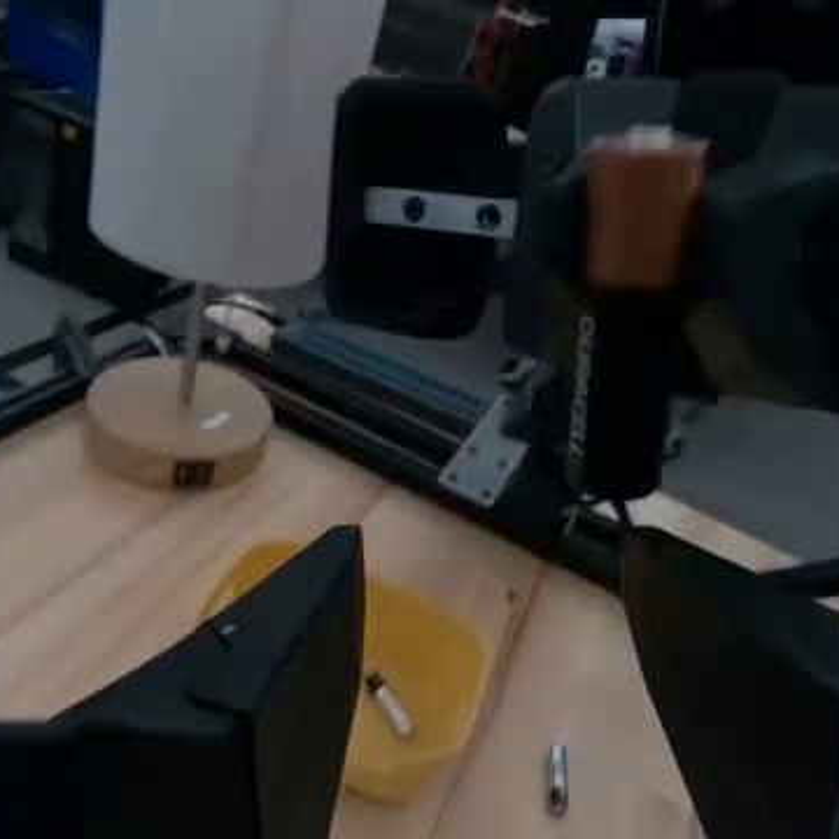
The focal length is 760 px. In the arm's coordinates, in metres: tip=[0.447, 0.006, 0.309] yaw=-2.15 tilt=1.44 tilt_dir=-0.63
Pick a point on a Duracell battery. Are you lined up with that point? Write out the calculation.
Duracell battery: pixel (644, 164)
Going straight down, the gripper lands at: (494, 557)
Gap right in the picture ≈ -0.003 m
Gap up in the picture ≈ 0.005 m
Picture right, in the arm's axes = (cos(yaw), sin(yaw)) = (cos(-2.15), sin(-2.15)) = (-0.547, -0.837)
Picture up, in the arm's axes = (-sin(yaw), cos(yaw)) = (0.837, -0.547)
Move = gap right * picture right + gap up * picture up = -0.003 * (-0.547, -0.837) + 0.005 * (0.837, -0.547) = (0.006, 0.000) m
Target = tip + move = (0.447, 0.006) + (0.006, 0.000) = (0.453, 0.006) m
Length of the move = sqrt(0.006^2 + 0.000^2) = 0.006 m
Lined up (within 0.02 m)? 0.006 < 0.02, so yes
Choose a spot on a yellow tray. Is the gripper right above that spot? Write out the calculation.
Yellow tray: pixel (422, 649)
Going straight down, the gripper lands at: (494, 557)
Gap right in the picture ≈ 0.076 m (as if seen from straight overhead; perspective puts the point's pixel left of the landing spot)
Gap up in the picture ≈ 0.253 m (as if seen from straight overhead; perspective puts the point's pixel below the landing spot)
Picture right, in the arm's axes = (cos(yaw), sin(yaw)) = (cos(-2.15), sin(-2.15)) = (-0.547, -0.837)
Picture up, in the arm's axes = (-sin(yaw), cos(yaw)) = (0.837, -0.547)
Move = gap right * picture right + gap up * picture up = 0.076 * (-0.547, -0.837) + 0.253 * (0.837, -0.547) = (0.170, -0.202) m
Target = tip + move = (0.447, 0.006) + (0.170, -0.202) = (0.617, -0.196) m
Length of the move = sqrt(0.170^2 + (-0.202)^2) = 0.264 m
Lined up (within 0.02 m)? 0.264 >= 0.02, so no
